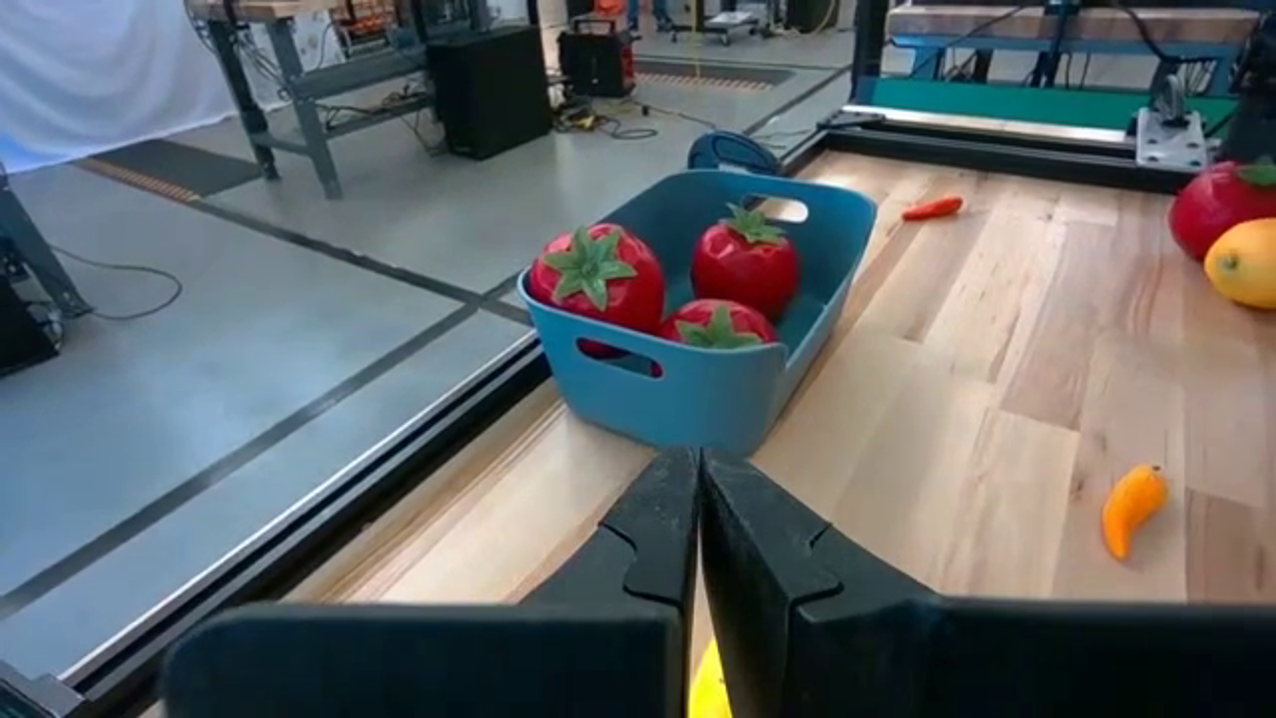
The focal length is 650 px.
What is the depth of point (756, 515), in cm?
7.6
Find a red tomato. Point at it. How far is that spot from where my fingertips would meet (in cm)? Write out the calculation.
Where the fingertips would meet: pixel (702, 477), depth ≈ 11.0 cm
Red tomato: pixel (746, 258), depth ≈ 38.8 cm
Forward = object depth − fingertip depth = 38.8 − 11.0 = 27.8 cm
Right of the fingertips ≈ 5.3 cm
Down from the fingertips ≈ -8.3 cm
Total distance = √(forward² + right² + down²) = √(27.8² + 5.3² + (-8.3)²) = 29.5 cm
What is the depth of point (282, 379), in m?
2.005
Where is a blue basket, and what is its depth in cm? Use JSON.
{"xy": [710, 405], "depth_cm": 28.6}
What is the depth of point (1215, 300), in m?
0.422
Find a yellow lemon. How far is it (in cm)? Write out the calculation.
Location: (1243, 252)
Opposite edges: (1240, 224), (1240, 302)
Apparent span = 302 − 224 = 78 px
Physical span ≈ 4.8 cm
Depth = focal length × physical span ÷ apparent span = 650 × 4.8 ÷ 78 = 40.0 cm
